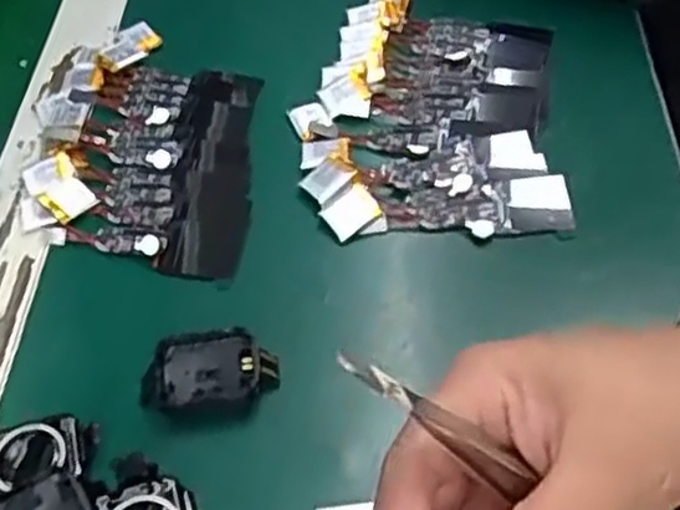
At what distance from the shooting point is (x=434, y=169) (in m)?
0.403

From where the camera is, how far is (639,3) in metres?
0.475

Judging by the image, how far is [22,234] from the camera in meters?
0.399

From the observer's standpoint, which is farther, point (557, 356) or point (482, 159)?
point (482, 159)

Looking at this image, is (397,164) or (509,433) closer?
(509,433)

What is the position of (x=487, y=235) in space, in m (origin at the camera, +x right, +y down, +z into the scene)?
(0.067, -0.009, 0.383)

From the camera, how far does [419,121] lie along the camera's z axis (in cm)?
42.5

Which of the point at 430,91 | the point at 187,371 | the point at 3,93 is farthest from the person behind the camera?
the point at 3,93

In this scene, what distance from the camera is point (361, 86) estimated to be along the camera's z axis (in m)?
0.438

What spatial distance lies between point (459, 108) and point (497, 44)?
0.176ft

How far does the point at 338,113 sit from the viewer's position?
0.433m

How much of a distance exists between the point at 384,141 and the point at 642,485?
0.236 metres

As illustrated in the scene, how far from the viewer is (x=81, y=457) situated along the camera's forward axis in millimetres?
318

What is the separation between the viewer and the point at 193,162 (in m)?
0.412

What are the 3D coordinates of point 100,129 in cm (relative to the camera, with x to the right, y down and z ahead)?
(-12.3, -6.4, 43.0)

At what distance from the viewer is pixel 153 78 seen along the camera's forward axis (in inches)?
17.90

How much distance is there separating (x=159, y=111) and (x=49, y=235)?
0.289 feet

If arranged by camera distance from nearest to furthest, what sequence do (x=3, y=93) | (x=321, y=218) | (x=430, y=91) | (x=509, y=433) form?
(x=509, y=433), (x=321, y=218), (x=430, y=91), (x=3, y=93)

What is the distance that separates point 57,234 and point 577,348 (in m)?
0.252

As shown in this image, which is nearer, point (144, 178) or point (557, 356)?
point (557, 356)

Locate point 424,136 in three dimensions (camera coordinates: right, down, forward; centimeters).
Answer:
(4.2, -5.9, 41.8)

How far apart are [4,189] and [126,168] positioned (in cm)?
6.3

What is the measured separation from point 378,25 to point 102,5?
174 millimetres
